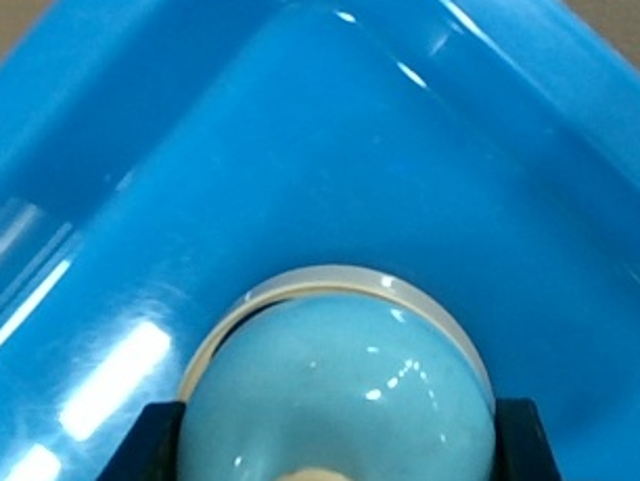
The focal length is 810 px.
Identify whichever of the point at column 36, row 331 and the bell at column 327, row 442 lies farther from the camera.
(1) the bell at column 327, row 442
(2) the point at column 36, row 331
(2)
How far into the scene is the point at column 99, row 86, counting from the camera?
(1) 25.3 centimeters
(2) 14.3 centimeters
(2)
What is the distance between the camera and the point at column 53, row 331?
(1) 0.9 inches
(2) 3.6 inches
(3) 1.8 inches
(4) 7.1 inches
(4)
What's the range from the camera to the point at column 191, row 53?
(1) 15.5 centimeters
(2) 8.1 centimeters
(1)
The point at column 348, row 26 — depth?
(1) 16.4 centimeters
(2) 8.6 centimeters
(1)
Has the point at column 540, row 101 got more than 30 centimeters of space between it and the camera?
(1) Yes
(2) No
(2)
